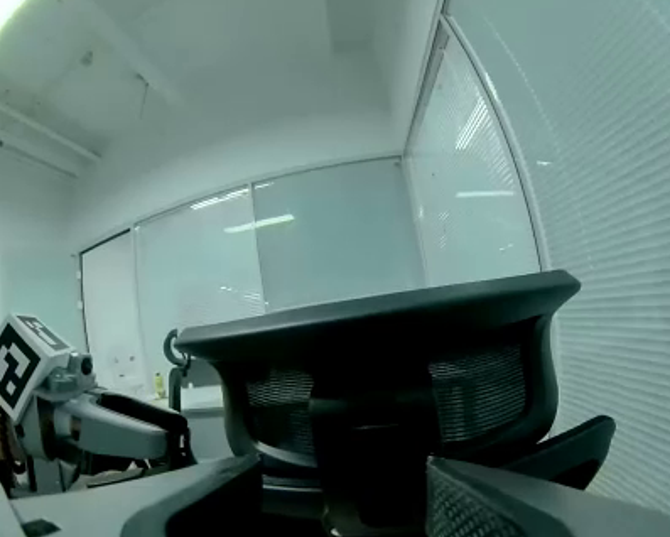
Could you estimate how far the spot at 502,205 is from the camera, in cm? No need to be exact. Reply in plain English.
The spot at 502,205 appears at a camera distance of 87 cm.

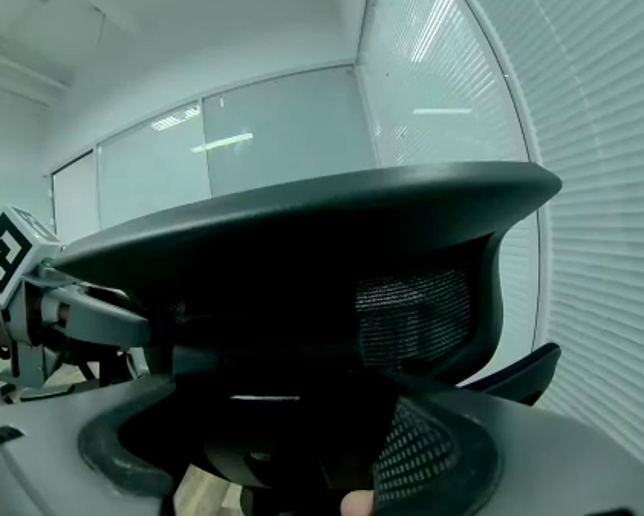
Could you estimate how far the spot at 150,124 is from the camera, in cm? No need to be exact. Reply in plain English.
The spot at 150,124 appears at a camera distance of 151 cm.

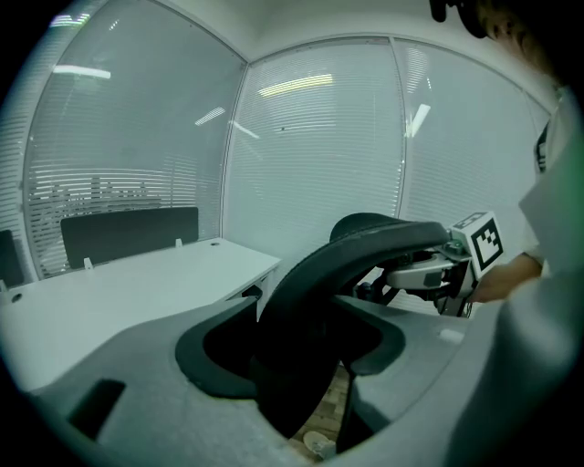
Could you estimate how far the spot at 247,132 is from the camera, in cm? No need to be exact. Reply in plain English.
The spot at 247,132 appears at a camera distance of 84 cm.

